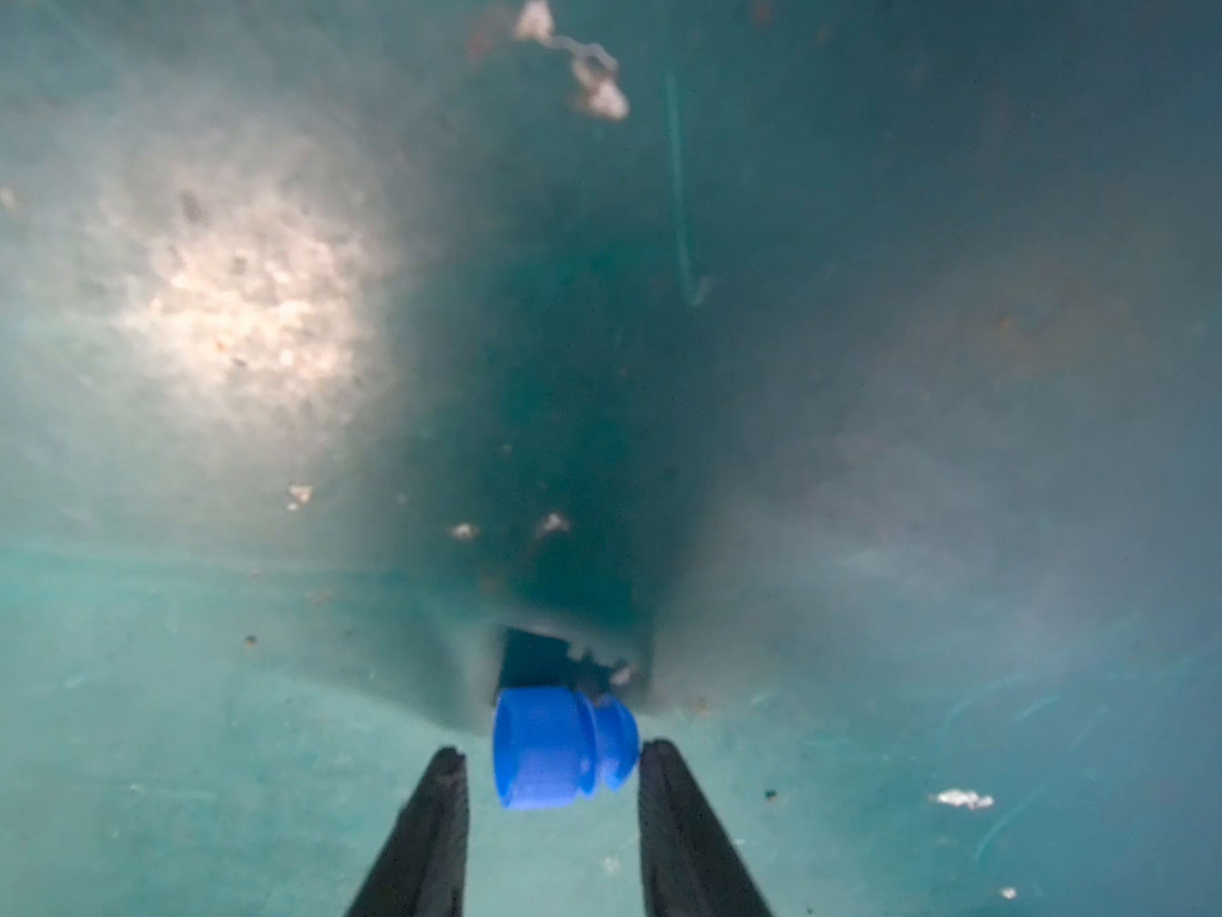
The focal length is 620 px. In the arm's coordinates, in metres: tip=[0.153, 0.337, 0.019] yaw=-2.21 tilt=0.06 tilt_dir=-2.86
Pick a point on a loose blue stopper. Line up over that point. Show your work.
Loose blue stopper: pixel (562, 745)
Where the gripper would land: (543, 789)
Error right in the image ~ 0.002 m
Error up in the image ~ 0.012 m
Image right, in the arm's axes = (cos(yaw), sin(yaw)) = (cos(-2.21), sin(-2.21)) = (-0.597, -0.803)
Image up, in the arm's axes = (-sin(yaw), cos(yaw)) = (0.803, -0.597)
Move = error right * image right + error up * image up = 0.002 * (-0.597, -0.803) + 0.012 * (0.803, -0.597) = (0.008, -0.009) m
New position = tip + move = (0.153, 0.337) + (0.008, -0.009) = (0.161, 0.328) m
Length of the move = sqrt(0.008**2 + (-0.009)**2) = 0.012 m
Lined up before the move (within 0.02 m)? 0.012 < 0.02, so yes
